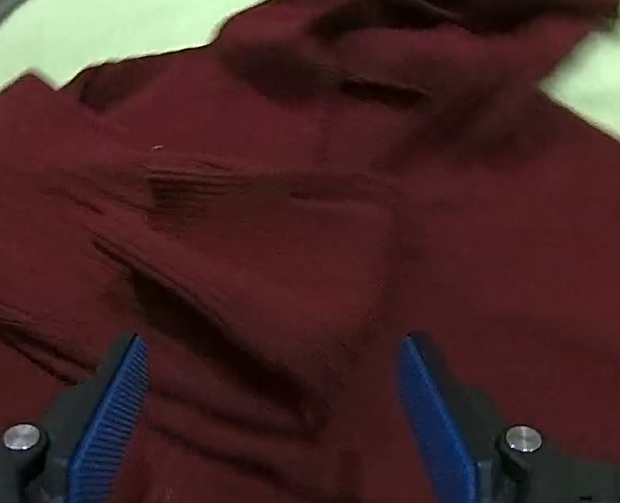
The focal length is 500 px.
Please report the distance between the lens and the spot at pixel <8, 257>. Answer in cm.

Around 20.9 cm.

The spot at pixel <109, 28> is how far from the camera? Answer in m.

0.364 m from the camera.

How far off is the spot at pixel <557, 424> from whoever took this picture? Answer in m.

Roughly 0.165 m.

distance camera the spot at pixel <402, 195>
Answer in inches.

About 9.5 in.

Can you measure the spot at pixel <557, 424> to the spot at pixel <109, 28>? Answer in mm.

I'd say 413 mm.

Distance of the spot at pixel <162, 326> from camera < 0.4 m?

yes

